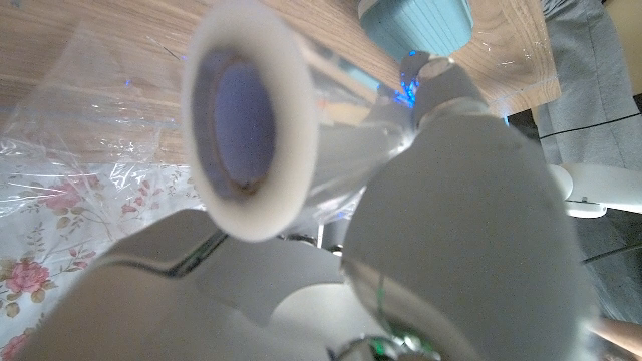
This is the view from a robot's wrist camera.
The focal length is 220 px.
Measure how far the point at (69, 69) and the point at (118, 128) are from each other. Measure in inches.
My estimate is 6.1in.
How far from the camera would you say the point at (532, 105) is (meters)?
It's roughly 0.650m from the lens.
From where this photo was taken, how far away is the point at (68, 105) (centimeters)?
Its depth is about 30.4cm.
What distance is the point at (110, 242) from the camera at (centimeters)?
It's about 54.4cm away.
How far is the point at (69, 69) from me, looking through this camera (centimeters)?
Somewhere near 24.7cm.
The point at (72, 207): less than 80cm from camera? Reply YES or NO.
YES.
